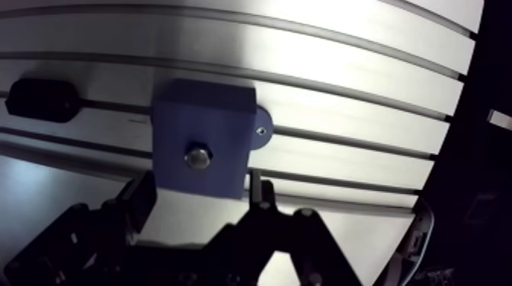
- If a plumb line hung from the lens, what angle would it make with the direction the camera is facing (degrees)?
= 26
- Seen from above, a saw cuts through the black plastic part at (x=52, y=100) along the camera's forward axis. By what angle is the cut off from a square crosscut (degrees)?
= 10
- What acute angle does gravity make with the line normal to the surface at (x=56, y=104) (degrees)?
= 12
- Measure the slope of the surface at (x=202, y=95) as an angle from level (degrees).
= 90
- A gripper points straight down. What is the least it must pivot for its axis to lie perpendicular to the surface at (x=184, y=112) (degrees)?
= 5
